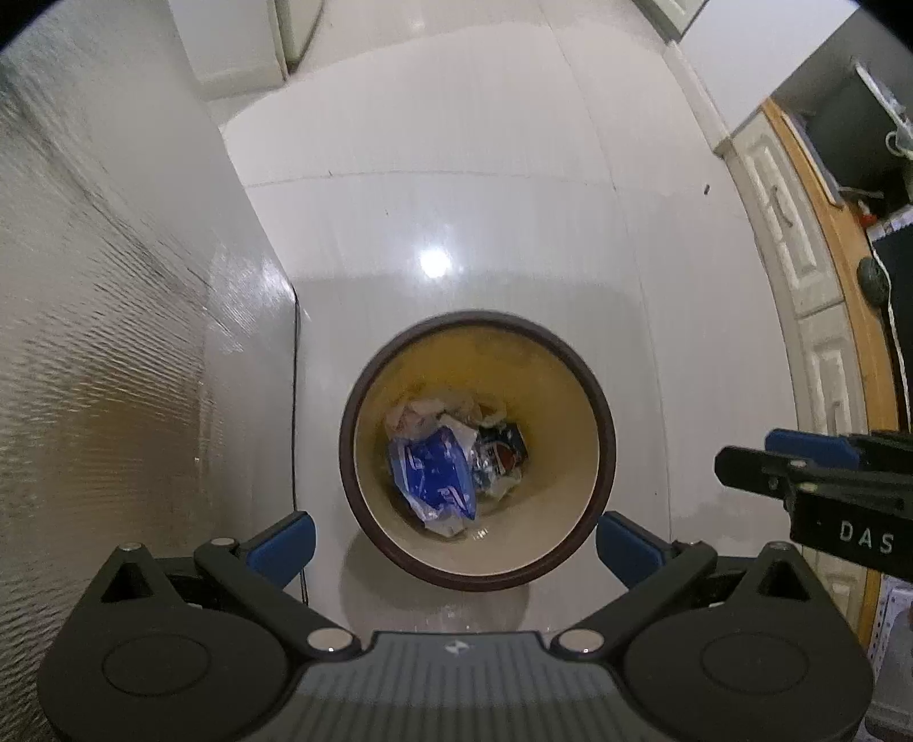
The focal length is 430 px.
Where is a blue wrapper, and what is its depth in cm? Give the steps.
Location: (432, 475)
Opposite edges: (417, 441), (458, 531)
Size in the image = sqrt((458 - 417)^2 + (531 - 441)^2) = 99 px
True size ≈ 11.4 cm
Depth = focal length * true size / size in the image = 430 * 11.4 / 99 = 49.5 cm
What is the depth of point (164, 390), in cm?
18.9
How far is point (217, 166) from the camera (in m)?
0.24
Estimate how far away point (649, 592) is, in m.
0.07
